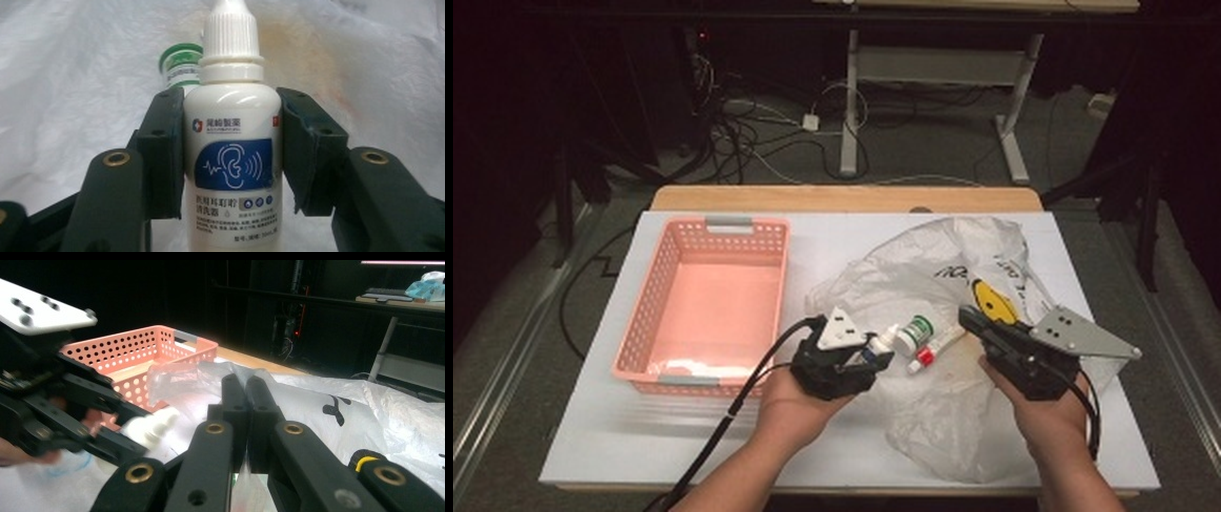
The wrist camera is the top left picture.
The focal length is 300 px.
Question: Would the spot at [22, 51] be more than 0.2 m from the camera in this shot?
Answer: yes

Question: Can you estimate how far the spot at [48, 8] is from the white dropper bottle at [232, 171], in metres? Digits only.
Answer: 0.273

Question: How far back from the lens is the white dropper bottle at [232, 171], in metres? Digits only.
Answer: 0.089

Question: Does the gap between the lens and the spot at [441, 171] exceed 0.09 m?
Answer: yes

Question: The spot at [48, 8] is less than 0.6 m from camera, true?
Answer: yes

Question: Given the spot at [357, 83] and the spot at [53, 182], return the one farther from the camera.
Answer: spot at [357, 83]

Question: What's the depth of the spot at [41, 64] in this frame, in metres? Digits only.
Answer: 0.229

